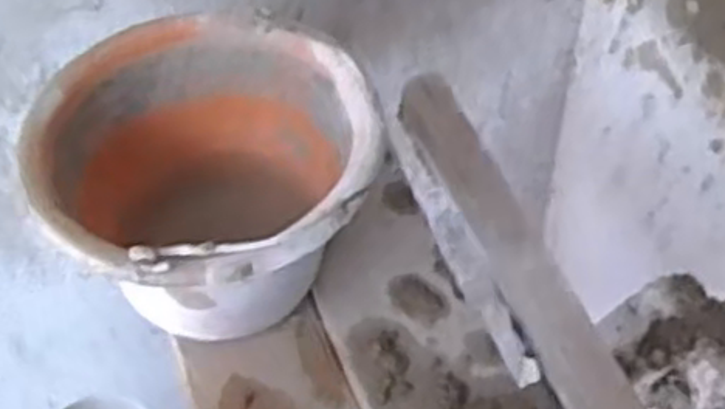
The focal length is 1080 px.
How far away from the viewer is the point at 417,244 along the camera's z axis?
916 millimetres

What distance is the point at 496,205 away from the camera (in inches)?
37.07

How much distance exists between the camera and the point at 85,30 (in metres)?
0.944

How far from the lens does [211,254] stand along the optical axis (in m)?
0.681

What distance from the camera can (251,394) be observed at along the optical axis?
0.819 meters

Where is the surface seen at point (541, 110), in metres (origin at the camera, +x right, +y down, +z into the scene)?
(0.204, -0.107, 1.266)

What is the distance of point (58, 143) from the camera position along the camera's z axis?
801mm

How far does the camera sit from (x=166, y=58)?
33.42 inches

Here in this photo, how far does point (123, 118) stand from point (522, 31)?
49.1cm

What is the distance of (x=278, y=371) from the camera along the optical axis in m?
0.827

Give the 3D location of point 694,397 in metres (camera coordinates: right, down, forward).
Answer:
(0.267, 0.156, 0.885)

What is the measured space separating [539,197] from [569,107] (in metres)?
0.150

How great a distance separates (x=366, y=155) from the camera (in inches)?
29.73

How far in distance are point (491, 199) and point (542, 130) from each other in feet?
1.194

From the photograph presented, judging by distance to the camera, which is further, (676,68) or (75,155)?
(676,68)

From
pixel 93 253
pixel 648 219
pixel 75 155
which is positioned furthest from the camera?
pixel 648 219

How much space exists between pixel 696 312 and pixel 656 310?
3.2 centimetres

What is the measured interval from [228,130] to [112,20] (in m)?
0.168

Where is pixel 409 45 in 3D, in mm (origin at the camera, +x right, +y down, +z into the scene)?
(47, -161, 1120)

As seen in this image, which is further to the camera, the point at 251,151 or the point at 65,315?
the point at 65,315

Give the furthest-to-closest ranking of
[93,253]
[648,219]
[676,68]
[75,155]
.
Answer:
[648,219], [676,68], [75,155], [93,253]

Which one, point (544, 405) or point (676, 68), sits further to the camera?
point (676, 68)

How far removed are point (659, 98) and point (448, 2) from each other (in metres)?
0.227
